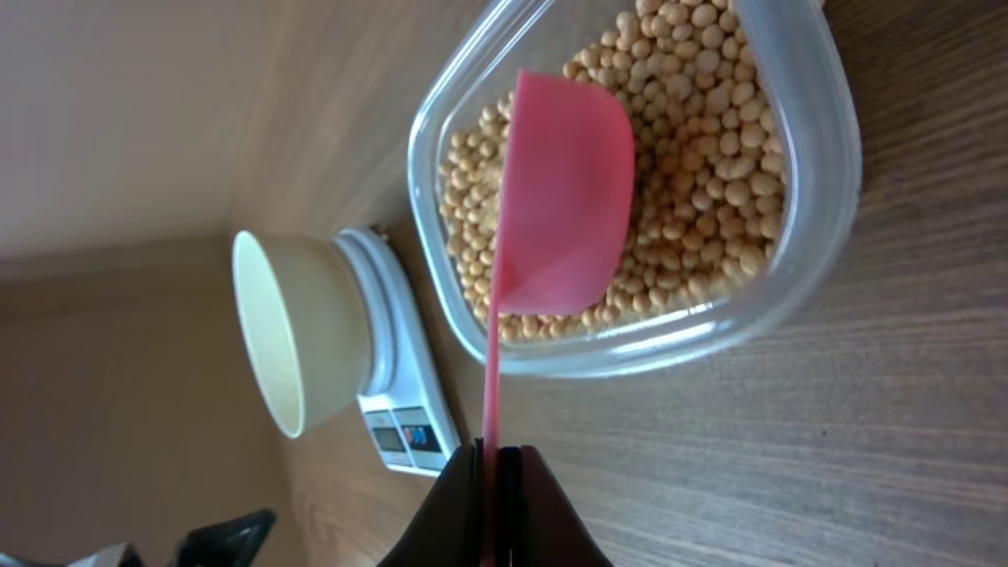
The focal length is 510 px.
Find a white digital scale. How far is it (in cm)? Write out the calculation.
Position in the image: (403, 408)
Opposite edges: (348, 231), (425, 474)
Size in pixels = √((425 − 348)² + (474 − 231)²) = 255 px
True size ≈ 21.1 cm
Depth = focal length × true size / size in pixels = 510 × 21.1 / 255 = 42.2 cm
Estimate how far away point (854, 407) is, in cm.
16.6
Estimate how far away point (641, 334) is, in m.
0.147
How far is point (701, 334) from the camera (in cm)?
12.8
